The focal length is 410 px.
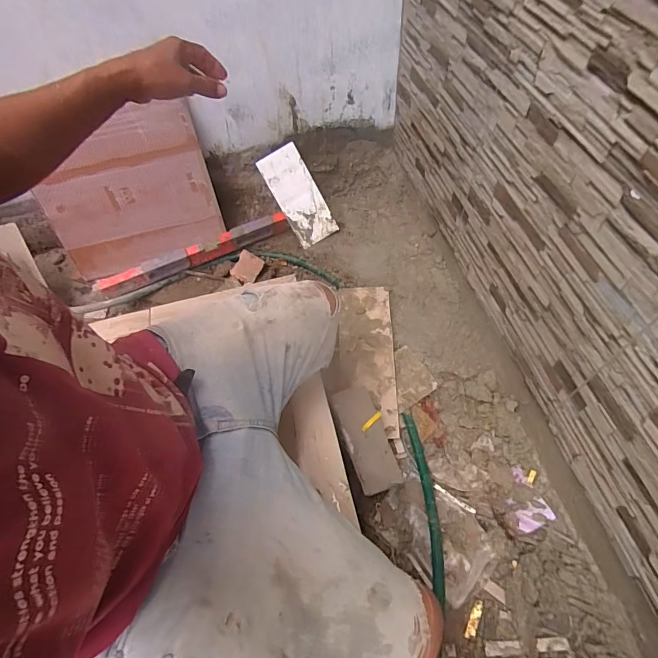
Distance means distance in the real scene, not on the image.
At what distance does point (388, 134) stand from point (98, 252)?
0.81 meters

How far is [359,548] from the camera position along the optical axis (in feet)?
1.58

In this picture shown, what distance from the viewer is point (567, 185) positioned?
51.2cm

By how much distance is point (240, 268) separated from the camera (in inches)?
42.45

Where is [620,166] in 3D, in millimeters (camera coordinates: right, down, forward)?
(310, -173, 432)

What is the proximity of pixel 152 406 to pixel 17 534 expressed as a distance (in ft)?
0.58

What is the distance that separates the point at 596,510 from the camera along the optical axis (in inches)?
24.31

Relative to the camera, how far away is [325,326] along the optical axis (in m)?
0.68

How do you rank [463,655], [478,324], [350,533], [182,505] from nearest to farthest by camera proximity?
[182,505] < [350,533] < [463,655] < [478,324]

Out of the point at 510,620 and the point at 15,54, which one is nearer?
the point at 510,620

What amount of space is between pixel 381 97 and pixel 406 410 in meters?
0.73

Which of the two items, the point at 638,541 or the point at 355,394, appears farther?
the point at 355,394

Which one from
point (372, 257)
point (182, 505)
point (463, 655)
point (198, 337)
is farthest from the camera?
point (372, 257)

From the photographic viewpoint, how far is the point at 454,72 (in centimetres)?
70.7

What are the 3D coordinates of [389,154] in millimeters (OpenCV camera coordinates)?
(163, -474, 1101)

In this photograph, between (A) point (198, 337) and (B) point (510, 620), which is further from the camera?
(B) point (510, 620)

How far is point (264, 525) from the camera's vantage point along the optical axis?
449 millimetres

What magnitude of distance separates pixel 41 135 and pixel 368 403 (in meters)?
0.63

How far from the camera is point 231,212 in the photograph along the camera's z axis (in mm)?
1141

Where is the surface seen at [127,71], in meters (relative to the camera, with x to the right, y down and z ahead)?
(-0.238, -0.303, 0.479)

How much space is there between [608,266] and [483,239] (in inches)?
11.25

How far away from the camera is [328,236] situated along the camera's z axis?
1096 millimetres

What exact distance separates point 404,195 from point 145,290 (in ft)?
2.38
